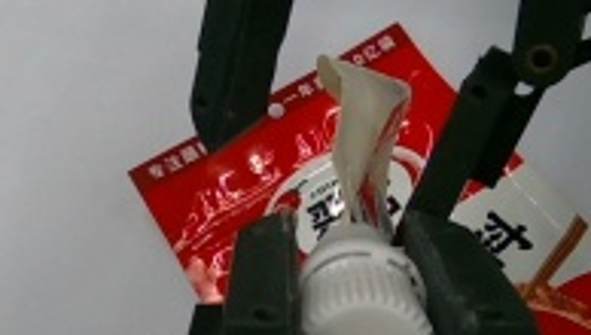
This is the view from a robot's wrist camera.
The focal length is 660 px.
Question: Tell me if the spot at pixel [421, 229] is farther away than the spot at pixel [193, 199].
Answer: no

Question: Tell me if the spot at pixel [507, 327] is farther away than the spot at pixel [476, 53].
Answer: no

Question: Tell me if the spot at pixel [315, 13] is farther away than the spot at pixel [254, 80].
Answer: yes

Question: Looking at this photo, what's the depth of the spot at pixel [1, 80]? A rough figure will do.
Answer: approximately 0.40 metres

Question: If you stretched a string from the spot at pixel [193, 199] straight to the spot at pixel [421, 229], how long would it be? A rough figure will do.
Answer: approximately 0.22 metres

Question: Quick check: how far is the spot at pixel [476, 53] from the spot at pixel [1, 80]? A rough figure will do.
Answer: approximately 0.27 metres

